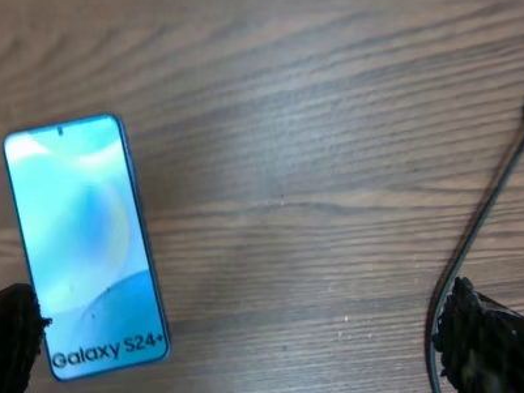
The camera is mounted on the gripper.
State the distance between the gripper fingertips and the phone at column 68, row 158. 0.203 m
